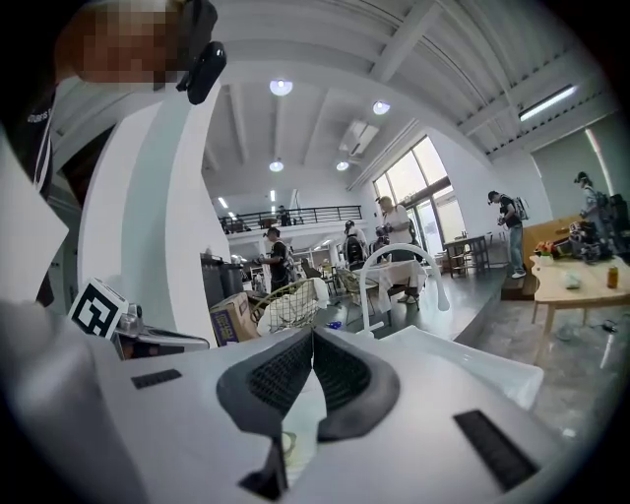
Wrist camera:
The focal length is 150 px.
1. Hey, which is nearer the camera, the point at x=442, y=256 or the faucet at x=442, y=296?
faucet at x=442, y=296
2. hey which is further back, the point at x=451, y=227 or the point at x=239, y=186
point at x=239, y=186
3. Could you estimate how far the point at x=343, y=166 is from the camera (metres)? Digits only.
5.36
